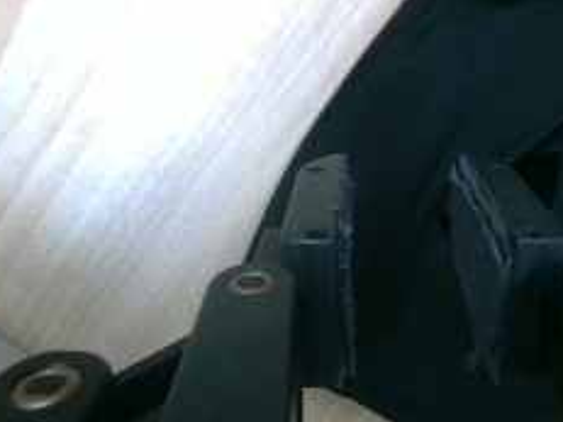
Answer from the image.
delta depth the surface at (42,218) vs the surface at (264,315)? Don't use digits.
Nine centimetres.
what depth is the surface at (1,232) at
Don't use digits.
Sixteen centimetres.
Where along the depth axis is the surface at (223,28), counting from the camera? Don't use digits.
Sixteen centimetres.
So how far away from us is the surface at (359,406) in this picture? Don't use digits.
Fourteen centimetres.
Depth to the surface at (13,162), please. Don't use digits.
Sixteen centimetres.
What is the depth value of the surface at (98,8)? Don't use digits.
Seventeen centimetres.
